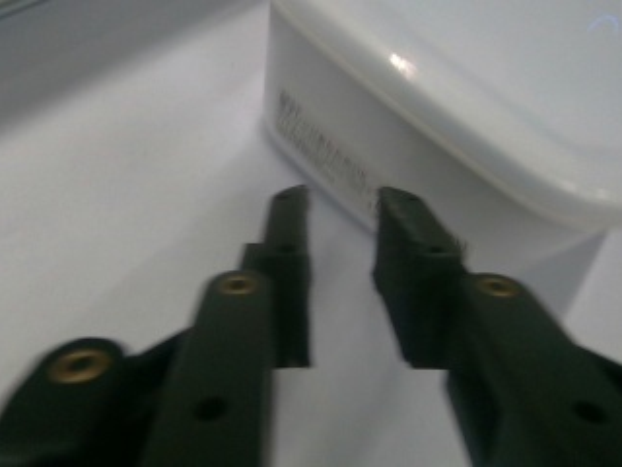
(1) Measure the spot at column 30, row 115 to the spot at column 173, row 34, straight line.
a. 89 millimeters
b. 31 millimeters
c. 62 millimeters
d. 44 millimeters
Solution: c. 62 millimeters
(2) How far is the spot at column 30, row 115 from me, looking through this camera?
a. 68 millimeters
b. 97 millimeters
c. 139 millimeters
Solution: c. 139 millimeters
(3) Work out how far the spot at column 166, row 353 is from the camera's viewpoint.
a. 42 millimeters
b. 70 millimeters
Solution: b. 70 millimeters
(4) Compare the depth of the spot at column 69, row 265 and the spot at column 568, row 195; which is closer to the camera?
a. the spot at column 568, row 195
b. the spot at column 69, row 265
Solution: a. the spot at column 568, row 195
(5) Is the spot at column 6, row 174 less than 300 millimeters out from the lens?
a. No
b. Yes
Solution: b. Yes
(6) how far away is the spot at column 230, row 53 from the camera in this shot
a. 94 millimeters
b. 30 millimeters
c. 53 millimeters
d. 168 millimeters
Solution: d. 168 millimeters
